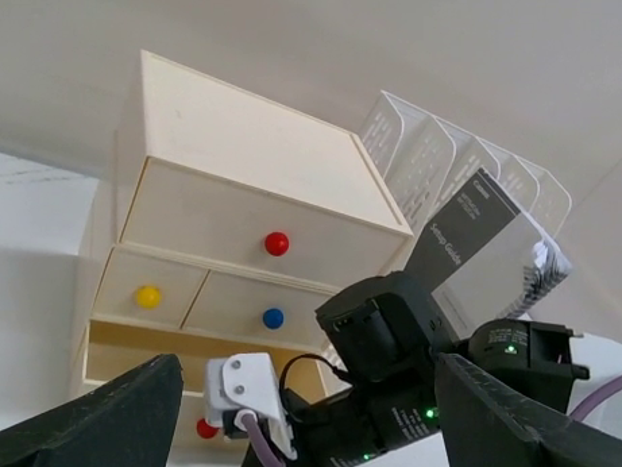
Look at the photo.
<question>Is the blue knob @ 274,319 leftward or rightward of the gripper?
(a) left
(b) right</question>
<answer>(a) left</answer>
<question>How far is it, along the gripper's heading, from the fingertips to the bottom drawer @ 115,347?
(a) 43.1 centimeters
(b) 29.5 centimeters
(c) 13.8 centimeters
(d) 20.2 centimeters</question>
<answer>(d) 20.2 centimeters</answer>
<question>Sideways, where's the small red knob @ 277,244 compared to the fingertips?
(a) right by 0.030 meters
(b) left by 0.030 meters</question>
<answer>(b) left by 0.030 meters</answer>
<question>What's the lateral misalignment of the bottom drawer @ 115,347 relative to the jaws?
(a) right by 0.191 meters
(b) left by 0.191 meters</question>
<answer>(b) left by 0.191 meters</answer>
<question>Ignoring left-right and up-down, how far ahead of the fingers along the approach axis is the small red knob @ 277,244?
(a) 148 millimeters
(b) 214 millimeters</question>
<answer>(b) 214 millimeters</answer>
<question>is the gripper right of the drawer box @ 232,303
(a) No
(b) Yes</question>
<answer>(b) Yes</answer>
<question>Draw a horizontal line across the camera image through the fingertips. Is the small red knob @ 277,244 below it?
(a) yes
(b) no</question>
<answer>(b) no</answer>
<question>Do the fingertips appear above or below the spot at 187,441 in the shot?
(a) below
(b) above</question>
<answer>(b) above</answer>
